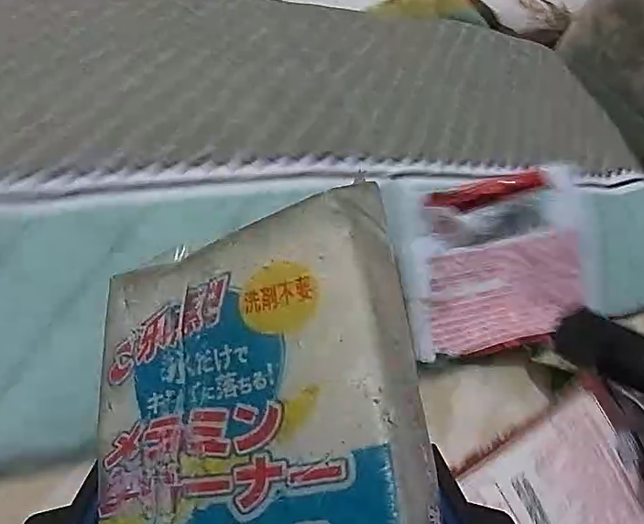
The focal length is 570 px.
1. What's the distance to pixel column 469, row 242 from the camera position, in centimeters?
22.1 cm
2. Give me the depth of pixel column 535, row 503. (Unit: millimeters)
131 mm
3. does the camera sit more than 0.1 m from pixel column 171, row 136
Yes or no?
yes
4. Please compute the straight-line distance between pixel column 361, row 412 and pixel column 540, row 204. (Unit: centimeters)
18.7 cm
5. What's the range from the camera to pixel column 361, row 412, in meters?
0.084 m
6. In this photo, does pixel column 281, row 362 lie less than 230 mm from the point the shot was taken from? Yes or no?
yes
